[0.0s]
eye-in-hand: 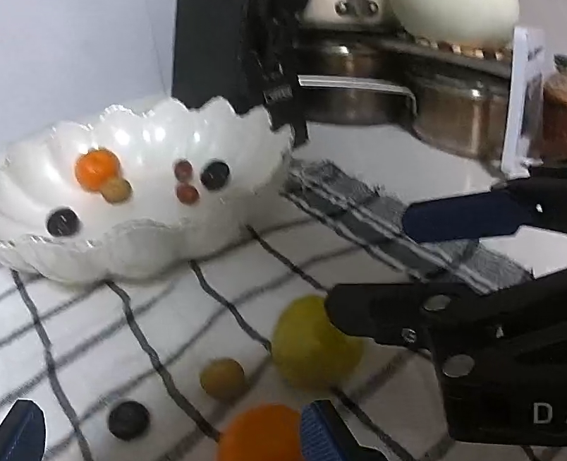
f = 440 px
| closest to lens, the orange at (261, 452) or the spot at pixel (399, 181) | the orange at (261, 452) |
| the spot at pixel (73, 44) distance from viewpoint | 44.0 centimeters |
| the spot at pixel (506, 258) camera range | 31.1 centimeters |
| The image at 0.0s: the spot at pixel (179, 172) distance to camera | 41.2 centimeters |
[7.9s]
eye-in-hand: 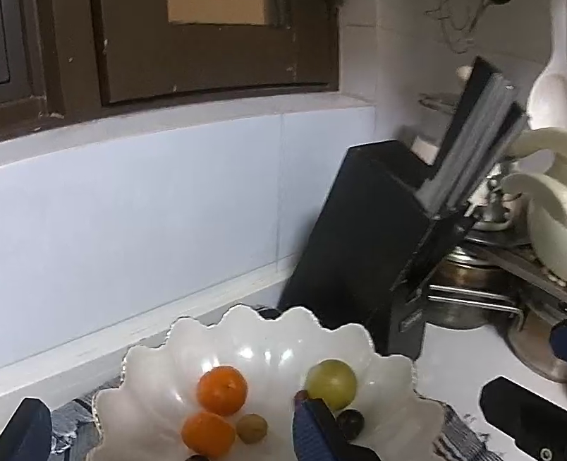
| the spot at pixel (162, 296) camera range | 43.6 centimeters |
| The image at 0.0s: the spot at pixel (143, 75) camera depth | 53.0 centimeters |
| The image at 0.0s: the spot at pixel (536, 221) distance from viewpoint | 15.0 centimeters |
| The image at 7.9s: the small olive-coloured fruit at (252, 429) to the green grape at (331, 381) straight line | 8.2 centimeters |
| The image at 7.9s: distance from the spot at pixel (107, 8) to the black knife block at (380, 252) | 34.2 centimeters |
